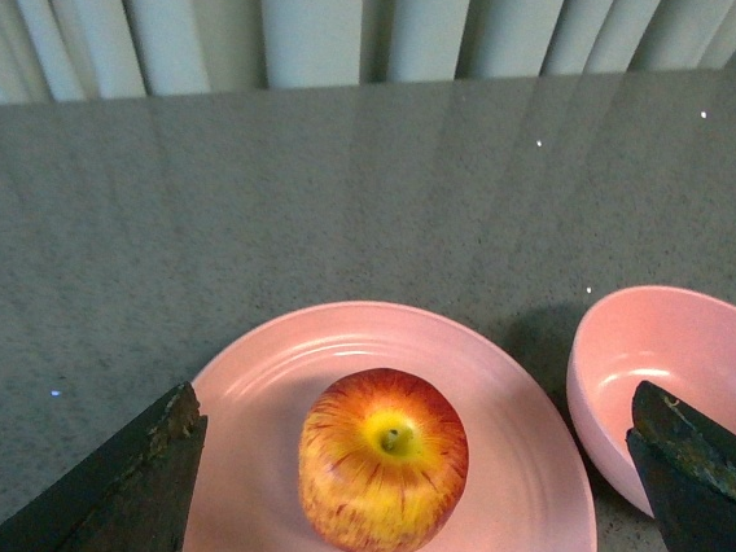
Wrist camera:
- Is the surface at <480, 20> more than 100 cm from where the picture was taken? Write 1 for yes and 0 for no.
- 0
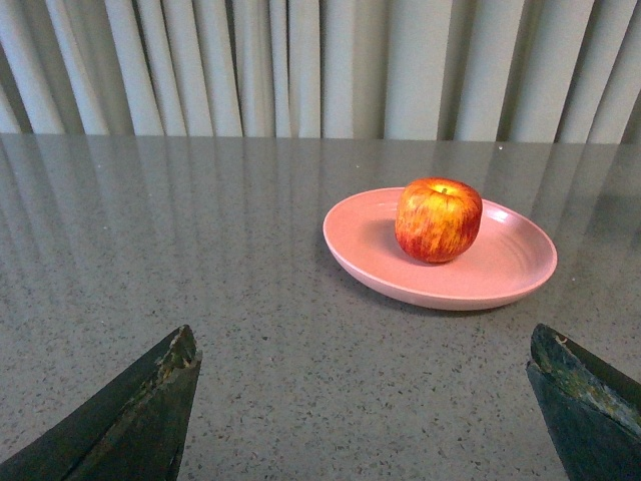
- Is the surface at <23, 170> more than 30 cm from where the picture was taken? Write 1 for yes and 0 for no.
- 1
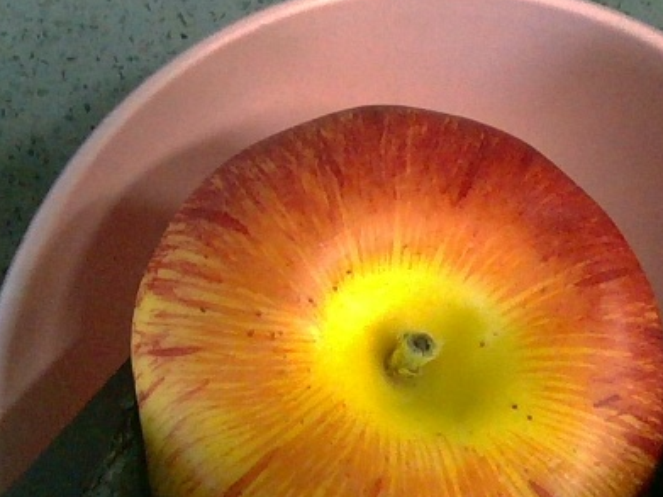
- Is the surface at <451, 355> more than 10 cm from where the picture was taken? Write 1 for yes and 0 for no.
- 0
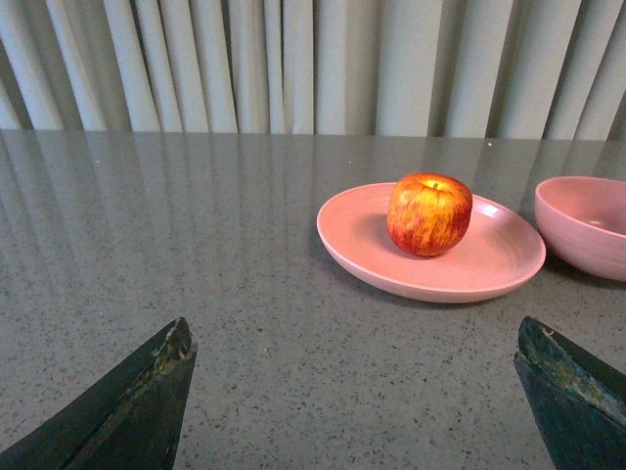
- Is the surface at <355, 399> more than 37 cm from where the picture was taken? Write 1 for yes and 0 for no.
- 0
